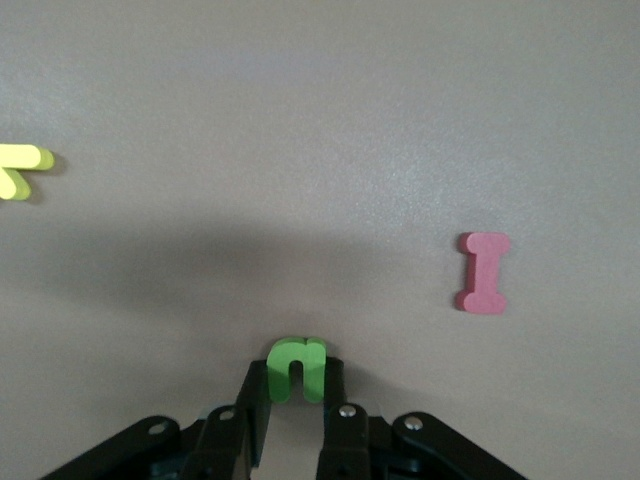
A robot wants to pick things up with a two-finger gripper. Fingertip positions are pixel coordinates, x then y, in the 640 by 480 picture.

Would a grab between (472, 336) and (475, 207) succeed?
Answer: Yes

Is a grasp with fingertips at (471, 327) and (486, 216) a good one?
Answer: Yes

